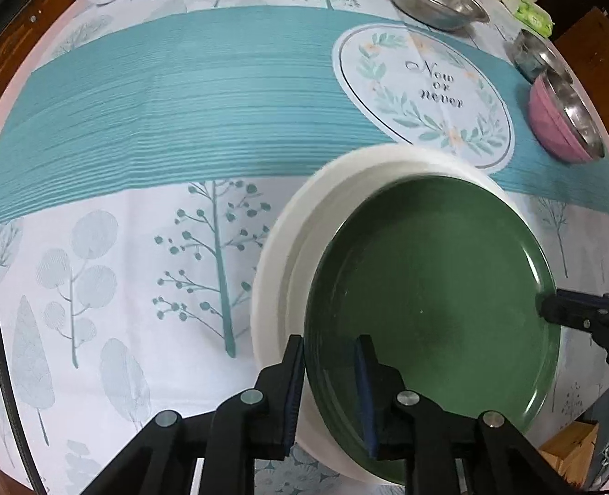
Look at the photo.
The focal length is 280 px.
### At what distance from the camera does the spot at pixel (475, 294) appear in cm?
Estimated at 13.9 cm.

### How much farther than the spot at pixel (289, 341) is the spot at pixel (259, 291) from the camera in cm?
Roughly 3.1 cm farther from the camera.

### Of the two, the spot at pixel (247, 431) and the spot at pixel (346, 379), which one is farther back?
That's the spot at pixel (346, 379).

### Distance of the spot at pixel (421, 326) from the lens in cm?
13.4 cm.

